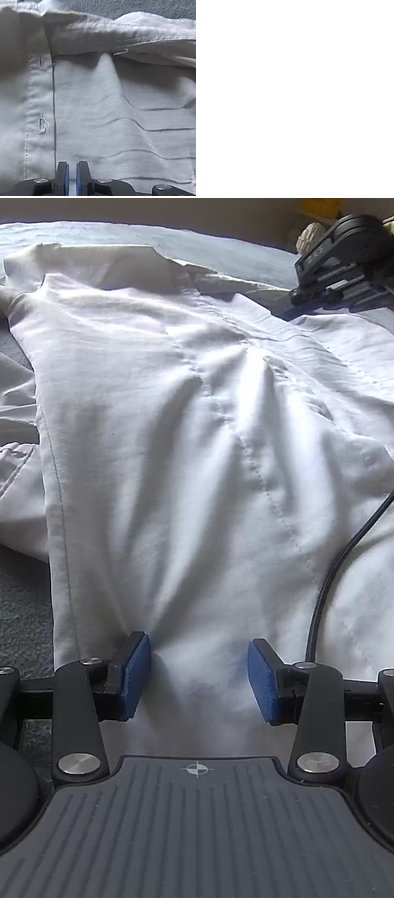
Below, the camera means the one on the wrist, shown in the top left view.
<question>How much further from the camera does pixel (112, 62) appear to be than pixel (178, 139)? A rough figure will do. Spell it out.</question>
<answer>forty-four millimetres</answer>
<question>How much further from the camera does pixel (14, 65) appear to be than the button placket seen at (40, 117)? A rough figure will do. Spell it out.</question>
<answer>thirty-three millimetres</answer>
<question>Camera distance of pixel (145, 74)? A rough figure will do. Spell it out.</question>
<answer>two hundred thirty-five millimetres</answer>
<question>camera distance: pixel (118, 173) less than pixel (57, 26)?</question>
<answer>yes</answer>
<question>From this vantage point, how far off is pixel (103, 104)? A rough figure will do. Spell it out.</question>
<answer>two hundred fourteen millimetres</answer>
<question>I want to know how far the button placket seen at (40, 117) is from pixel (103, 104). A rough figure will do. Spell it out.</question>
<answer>fifty-two millimetres</answer>
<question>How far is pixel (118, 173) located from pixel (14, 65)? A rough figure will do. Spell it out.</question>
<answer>one hundred forty-four millimetres</answer>
